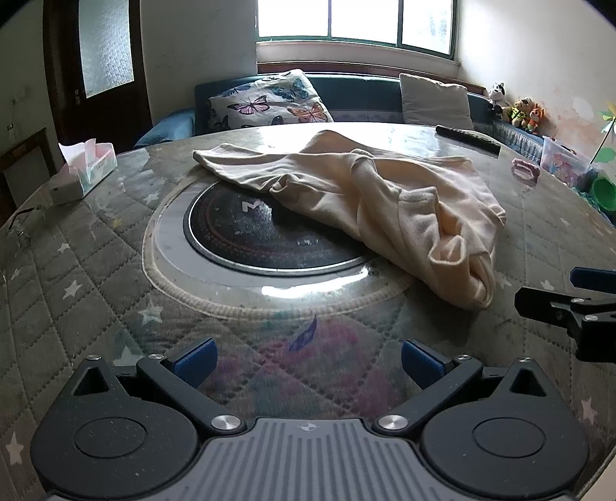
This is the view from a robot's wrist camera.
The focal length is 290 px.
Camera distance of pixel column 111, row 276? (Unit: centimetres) roughly 21.1 centimetres
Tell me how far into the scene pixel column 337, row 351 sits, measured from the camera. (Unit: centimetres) roughly 16.5 centimetres
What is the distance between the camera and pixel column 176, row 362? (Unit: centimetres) roughly 10.1 centimetres
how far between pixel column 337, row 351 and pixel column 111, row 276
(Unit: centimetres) roughly 20.3 centimetres
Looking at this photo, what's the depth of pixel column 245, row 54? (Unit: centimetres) roughly 144.9 centimetres
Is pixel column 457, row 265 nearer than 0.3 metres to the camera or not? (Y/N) Y
